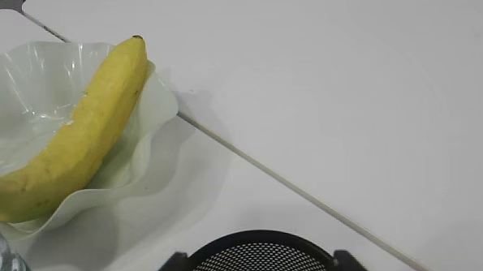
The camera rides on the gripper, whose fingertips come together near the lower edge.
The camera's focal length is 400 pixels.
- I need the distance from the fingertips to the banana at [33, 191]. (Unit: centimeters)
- 22.3 centimeters
